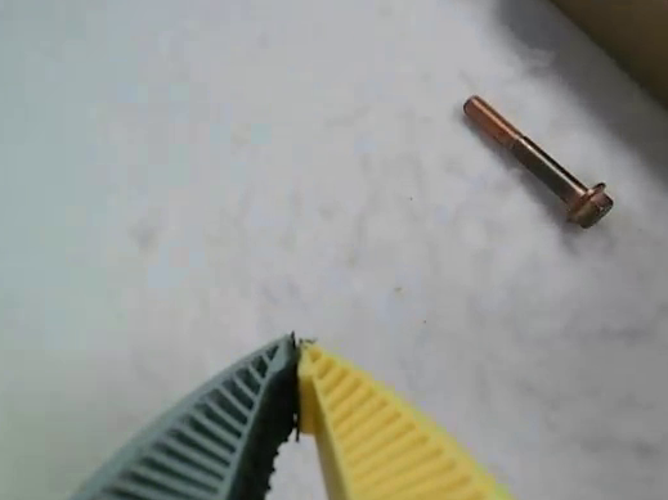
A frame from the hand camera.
Give me the range from the camera to the spot at pixel (135, 202). (in millimetres) -> 270mm.
For this image, determine the depth of the bolt at (536, 162). (in millimetres) -> 233mm.
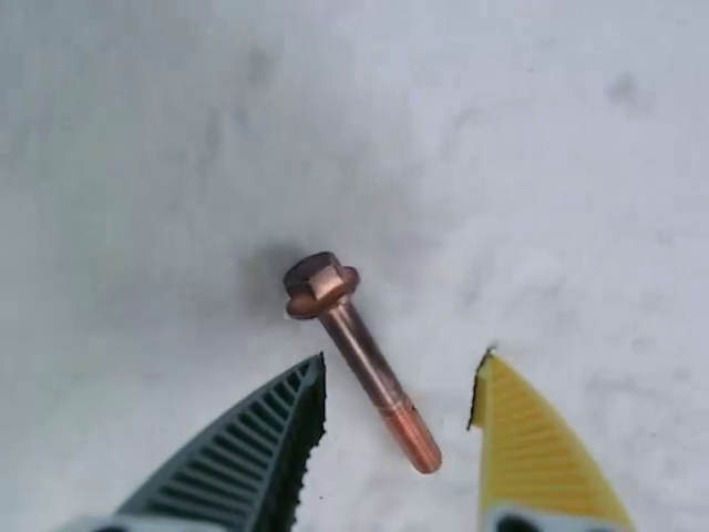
Give me the range from the camera to the copper bolt at (358, 354). (in millimetres) -> 139mm.
For this image, determine the depth of the spot at pixel (185, 157). (in millimetres) -> 126mm.
